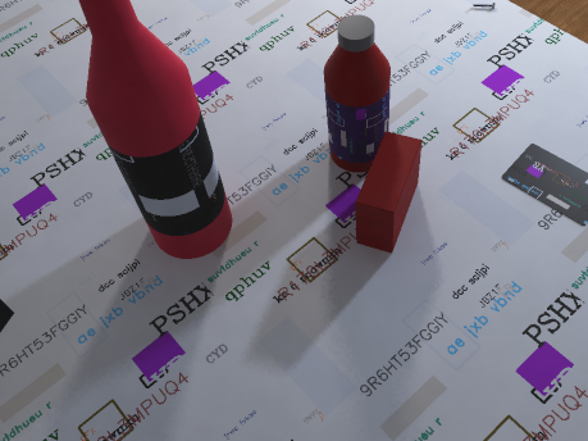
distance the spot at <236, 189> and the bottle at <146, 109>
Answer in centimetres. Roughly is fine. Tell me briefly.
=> It comes to 21 cm.
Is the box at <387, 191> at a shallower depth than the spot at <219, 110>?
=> yes
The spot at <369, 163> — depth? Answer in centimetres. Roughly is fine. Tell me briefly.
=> I'd say 65 cm.
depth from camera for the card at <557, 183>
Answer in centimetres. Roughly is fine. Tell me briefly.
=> Approximately 63 cm.
